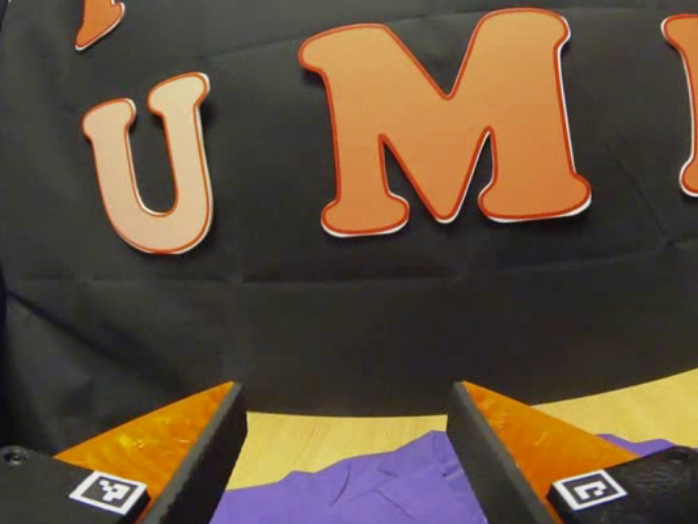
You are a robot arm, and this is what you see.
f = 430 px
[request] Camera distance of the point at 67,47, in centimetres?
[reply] The depth is 66.1 cm.
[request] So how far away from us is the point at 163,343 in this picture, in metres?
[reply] About 0.790 m from the camera.
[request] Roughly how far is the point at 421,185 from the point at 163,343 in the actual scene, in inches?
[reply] About 24.3 in, straight-line.
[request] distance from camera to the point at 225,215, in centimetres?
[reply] Somewhere near 66.8 cm.
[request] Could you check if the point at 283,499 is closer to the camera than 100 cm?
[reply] yes
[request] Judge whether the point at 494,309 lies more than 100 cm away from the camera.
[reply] no
